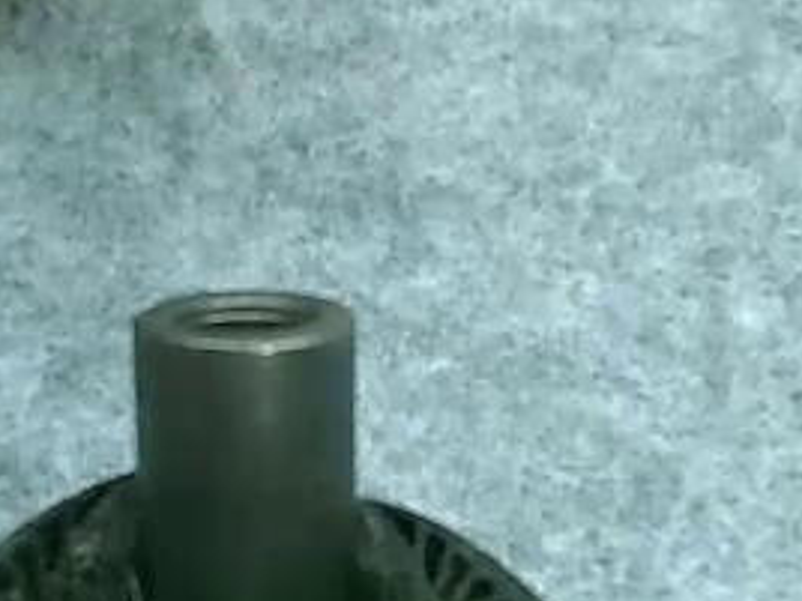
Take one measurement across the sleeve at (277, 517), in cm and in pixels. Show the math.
Real size ≈ 1.9 cm
Edge pixels: (139, 521), (358, 515)
Size in the image = √((358 - 139)² + (521 - 515)²) = 219 px
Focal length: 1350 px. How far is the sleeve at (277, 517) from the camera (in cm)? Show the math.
Depth = focal length × real size / size in the image = 1350 × 1.9 / 219 = 11.7 cm
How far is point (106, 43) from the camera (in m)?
0.169
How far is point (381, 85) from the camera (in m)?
0.167
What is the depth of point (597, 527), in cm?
15.7
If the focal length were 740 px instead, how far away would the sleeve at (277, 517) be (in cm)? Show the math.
Depth = focal length × real size / size in the image = 740 × 1.9 / 219 = 6.4 cm
